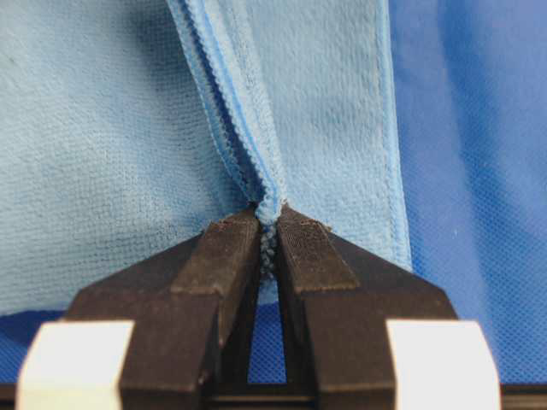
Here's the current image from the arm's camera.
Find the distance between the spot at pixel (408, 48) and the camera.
~6.5in.
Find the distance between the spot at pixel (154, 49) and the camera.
~6.6in.
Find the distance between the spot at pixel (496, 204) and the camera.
~6.2in.
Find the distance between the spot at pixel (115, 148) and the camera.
~6.2in.
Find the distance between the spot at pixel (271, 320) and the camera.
~6.2in.
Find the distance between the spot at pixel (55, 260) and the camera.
~5.9in.
